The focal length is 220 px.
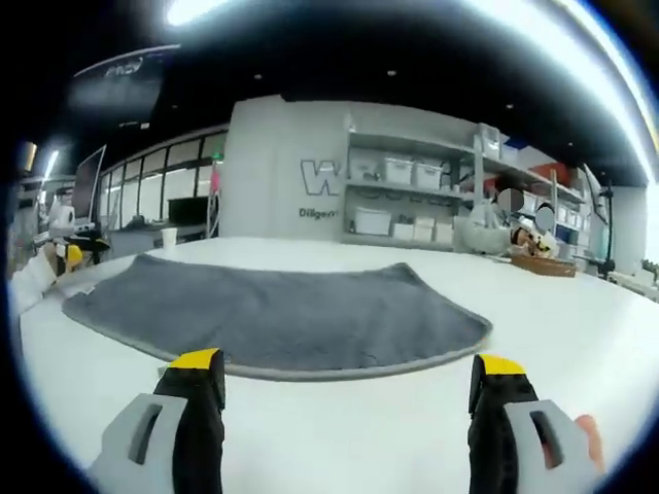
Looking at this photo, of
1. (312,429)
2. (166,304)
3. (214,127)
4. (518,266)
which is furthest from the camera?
(214,127)

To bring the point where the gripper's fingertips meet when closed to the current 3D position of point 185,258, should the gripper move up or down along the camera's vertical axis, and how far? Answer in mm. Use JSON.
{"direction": "up", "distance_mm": 51}

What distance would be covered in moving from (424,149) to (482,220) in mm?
1524

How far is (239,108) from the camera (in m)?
2.32

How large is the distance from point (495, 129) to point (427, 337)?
2983 mm

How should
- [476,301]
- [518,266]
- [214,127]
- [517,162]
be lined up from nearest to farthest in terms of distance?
[476,301] < [518,266] < [517,162] < [214,127]

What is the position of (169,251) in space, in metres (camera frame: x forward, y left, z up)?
(0.646, 0.665, 0.022)

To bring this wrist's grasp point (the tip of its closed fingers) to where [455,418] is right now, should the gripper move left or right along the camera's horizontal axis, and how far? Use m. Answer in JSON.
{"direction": "right", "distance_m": 0.076}

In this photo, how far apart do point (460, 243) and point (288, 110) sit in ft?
8.95

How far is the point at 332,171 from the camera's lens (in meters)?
2.66

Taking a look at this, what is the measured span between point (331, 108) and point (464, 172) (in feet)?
6.75

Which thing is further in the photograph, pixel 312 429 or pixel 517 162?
pixel 517 162

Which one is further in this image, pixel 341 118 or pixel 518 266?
pixel 341 118

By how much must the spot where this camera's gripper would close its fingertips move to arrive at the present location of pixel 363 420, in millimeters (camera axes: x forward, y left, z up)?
(-3, -4, -63)

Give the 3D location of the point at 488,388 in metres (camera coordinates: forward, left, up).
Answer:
(0.068, -0.065, -0.059)

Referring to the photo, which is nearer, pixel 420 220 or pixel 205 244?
pixel 205 244

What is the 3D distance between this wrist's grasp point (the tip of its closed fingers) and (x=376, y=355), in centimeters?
8.9

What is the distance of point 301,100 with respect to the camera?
2428mm

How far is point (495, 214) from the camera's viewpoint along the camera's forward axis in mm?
1158

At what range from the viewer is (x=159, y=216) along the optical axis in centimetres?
325.4

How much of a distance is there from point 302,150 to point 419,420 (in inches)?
117.10

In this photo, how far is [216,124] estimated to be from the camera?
112.41 inches

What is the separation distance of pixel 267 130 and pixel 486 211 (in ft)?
9.00

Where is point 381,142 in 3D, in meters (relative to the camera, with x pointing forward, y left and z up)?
(2.242, -0.451, 1.324)

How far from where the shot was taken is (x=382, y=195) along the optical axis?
2.68m

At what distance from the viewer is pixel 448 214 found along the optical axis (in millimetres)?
2691

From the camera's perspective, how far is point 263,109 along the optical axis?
2385mm
